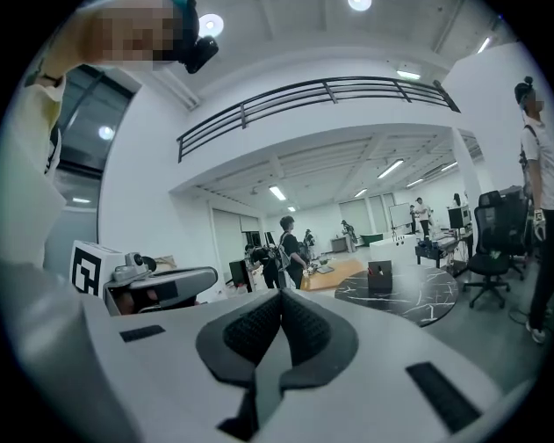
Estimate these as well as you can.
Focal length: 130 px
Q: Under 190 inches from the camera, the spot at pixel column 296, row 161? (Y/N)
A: Y
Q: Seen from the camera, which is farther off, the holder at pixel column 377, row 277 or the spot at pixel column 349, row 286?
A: the spot at pixel column 349, row 286
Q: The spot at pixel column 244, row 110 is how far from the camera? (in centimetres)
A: ~201.0 centimetres
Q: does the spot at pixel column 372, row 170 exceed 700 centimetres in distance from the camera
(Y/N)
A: N
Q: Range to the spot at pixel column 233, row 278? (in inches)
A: ~129.7 inches
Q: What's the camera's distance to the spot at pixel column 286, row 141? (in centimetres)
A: ~166.6 centimetres
